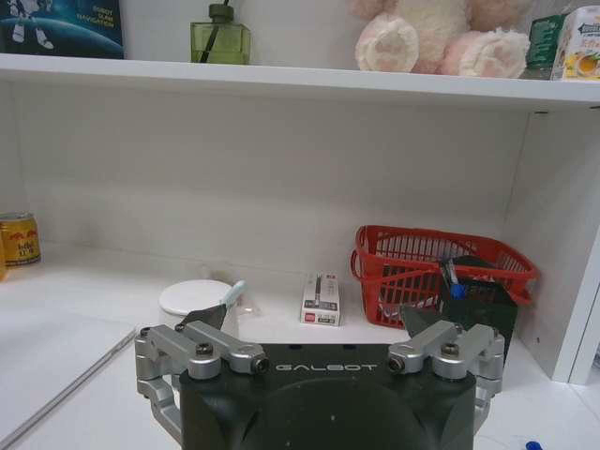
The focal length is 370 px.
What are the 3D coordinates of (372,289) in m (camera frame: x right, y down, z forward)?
(0.111, 0.088, 0.531)

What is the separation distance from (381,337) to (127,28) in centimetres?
67.6

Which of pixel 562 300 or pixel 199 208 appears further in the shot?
pixel 199 208

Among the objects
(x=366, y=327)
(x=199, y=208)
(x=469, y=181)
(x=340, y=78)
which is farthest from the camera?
(x=199, y=208)

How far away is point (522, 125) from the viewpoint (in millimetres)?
595

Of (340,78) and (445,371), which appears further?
(340,78)

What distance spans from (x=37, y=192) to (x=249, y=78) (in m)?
0.626

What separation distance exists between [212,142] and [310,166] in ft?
0.625

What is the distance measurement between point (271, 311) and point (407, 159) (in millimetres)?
346

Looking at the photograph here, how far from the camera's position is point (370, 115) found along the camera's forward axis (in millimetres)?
628

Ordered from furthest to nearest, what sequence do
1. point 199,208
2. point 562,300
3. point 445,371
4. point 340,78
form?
point 199,208, point 562,300, point 340,78, point 445,371

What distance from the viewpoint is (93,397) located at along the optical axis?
373 millimetres

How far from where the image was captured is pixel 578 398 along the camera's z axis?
0.424m

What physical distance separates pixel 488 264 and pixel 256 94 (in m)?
0.461

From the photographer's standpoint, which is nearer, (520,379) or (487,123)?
(520,379)

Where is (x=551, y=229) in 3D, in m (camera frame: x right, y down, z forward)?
(0.343, 0.001, 0.488)

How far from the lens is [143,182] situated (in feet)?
2.398

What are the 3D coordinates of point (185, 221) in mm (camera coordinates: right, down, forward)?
(-222, -13, 737)

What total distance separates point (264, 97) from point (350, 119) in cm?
15.4

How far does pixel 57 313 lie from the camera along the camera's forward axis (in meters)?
0.502

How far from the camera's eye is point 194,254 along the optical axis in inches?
29.58

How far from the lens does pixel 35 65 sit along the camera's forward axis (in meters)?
0.447

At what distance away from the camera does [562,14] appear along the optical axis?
42.8 cm
